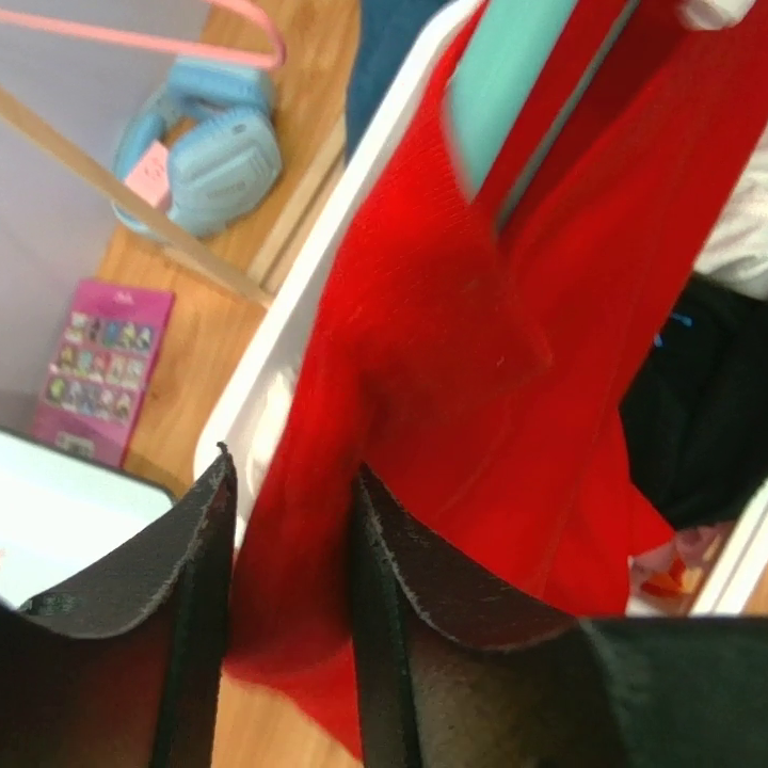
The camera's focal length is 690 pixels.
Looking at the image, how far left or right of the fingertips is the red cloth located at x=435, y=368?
Estimate: 26 mm right.
